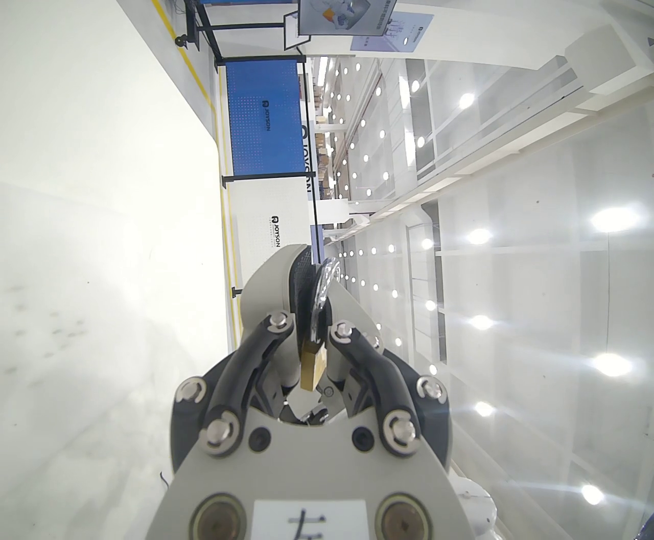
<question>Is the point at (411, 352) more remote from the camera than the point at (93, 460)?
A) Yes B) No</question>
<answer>A</answer>
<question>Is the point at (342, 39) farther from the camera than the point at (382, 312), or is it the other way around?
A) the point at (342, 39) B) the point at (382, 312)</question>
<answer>B</answer>
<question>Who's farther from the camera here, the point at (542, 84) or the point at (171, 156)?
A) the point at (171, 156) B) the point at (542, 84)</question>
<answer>B</answer>
